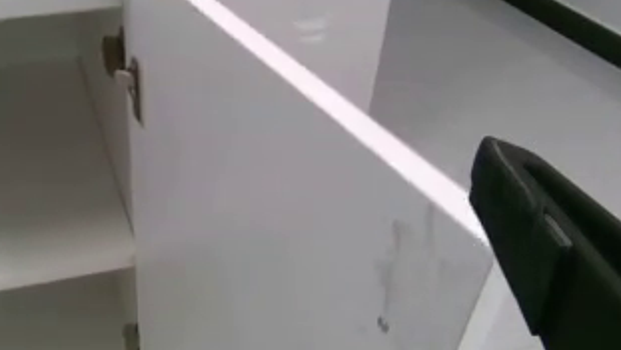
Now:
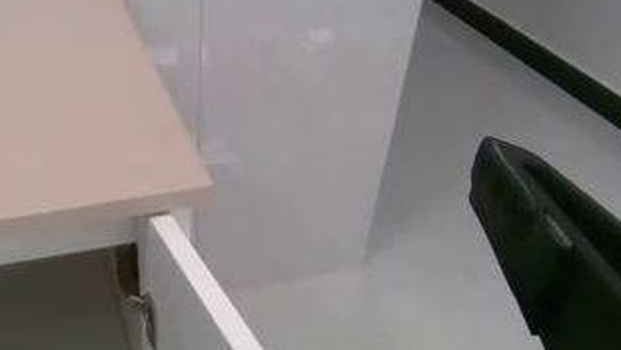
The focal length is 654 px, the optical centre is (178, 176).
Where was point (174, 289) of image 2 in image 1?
[159, 15]
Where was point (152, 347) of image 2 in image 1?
[138, 121]
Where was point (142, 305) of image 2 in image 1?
[128, 76]
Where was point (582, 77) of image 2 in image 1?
[568, 17]
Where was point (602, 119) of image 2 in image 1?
[588, 57]
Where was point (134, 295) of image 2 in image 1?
[120, 68]
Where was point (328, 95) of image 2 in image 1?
out of view
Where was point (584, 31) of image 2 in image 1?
out of view
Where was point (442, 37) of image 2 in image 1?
out of view
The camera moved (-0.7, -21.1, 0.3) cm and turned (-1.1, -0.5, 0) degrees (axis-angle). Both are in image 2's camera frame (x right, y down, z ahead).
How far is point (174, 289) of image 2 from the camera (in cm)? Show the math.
Match in image 1: (159, 15)
Lens distortion: small
Corrected for the turn = (159, 15) rotated by (1.1, 0.5, 0) degrees = (165, 2)
Disparity in y = 2 - 289 = -287 px
Pixels from centre = 2 - 176 = -174 px
Depth = (focal length * move down - pixels from centre * move ahead) / disparity = (654 * (-21.1) - (-174) * 0.3) / (-287) = (-13799.4 - (-52.2)) / (-287) = -13747.2 / (-287) = 47.9 cm
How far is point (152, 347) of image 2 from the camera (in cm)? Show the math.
Match in image 1: (138, 121)
Lens distortion: small
Corrected for the turn = (138, 121) rotated by (1.1, 0.5, 0) degrees = (144, 108)
Disparity in y = 108 - 347 = -239 px
Pixels from centre = 108 - 176 = -68 px
Depth = (focal length * move down - pixels from centre * move ahead) / disparity = (654 * (-21.1) - (-68) * 0.3) / (-239) = (-13799.4 - (-20.4)) / (-239) = -13779 / (-239) = 57.7 cm
